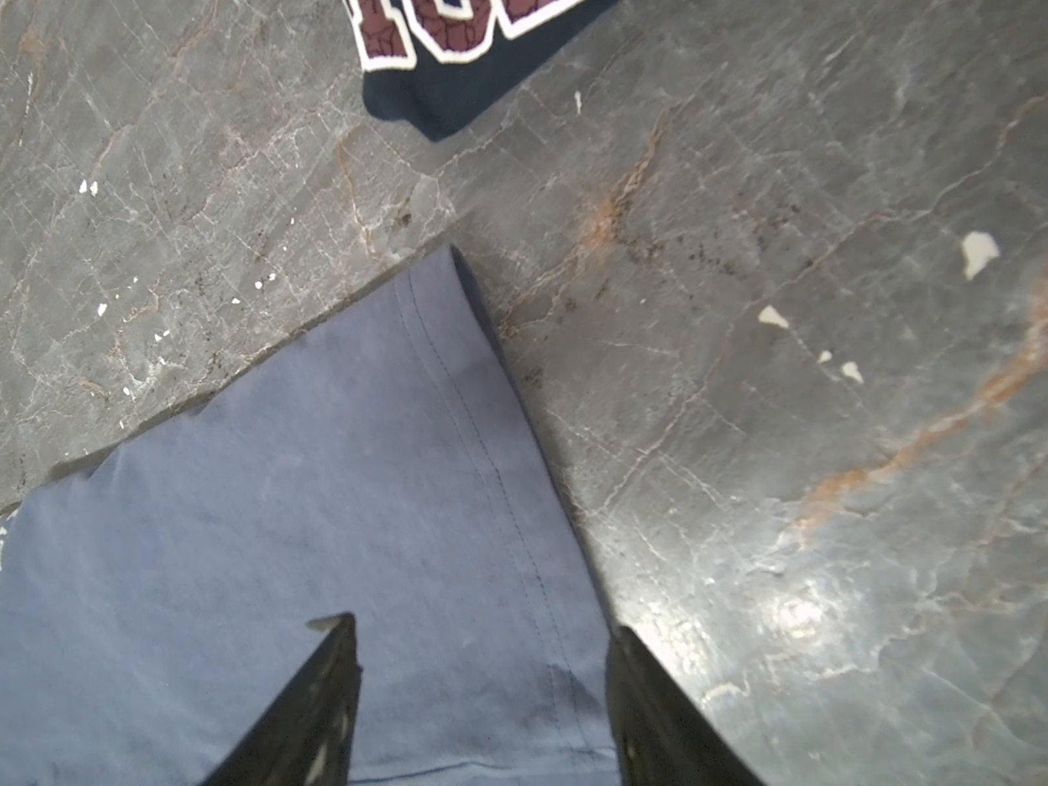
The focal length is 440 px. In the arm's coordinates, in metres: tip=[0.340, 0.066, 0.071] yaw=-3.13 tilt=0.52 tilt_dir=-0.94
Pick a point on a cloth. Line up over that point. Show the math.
Cloth: at (443, 53)
Spot straight below the gripper: (535, 542)
Error right in the picture ≈ -0.020 m
Error up in the picture ≈ 0.135 m
Picture right, in the arm's axes = (cos(yaw), sin(yaw)) = (cos(-3.13), sin(-3.13)) = (-1.000, -0.012)
Picture up, in the arm's axes = (-sin(yaw), cos(yaw)) = (0.012, -1.000)
Move = error right × picture right + error up × picture up = -0.020 × (-1.000, -0.012) + 0.135 × (0.012, -1.000) = (0.022, -0.135) m
New position = tip + move = (0.340, 0.066) + (0.022, -0.135) = (0.362, -0.069) m
Length of the move = √(0.022² + (-0.135)²) = 0.137 m
Already lined up (within 0.02 m)? 0.137 ≥ 0.02, so no
